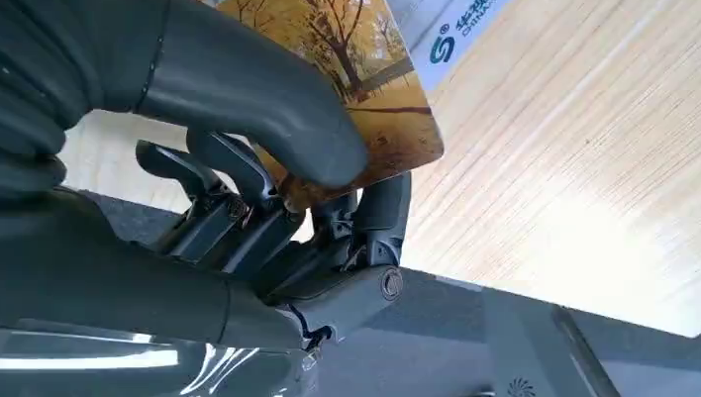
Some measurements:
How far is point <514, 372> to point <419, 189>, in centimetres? Somewhere around 133 cm.
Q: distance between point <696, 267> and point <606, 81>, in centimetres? That's roughly 25 cm.
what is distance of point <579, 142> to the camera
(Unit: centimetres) Its depth is about 22 cm.
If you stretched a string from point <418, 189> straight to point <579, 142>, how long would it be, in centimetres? roughly 9 cm
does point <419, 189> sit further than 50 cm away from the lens No.
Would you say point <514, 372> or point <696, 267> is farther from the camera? Point <514, 372> is the farther one.
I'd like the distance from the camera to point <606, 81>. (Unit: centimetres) I'd say 20 cm.
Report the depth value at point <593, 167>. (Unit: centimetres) Maybe 23 cm.
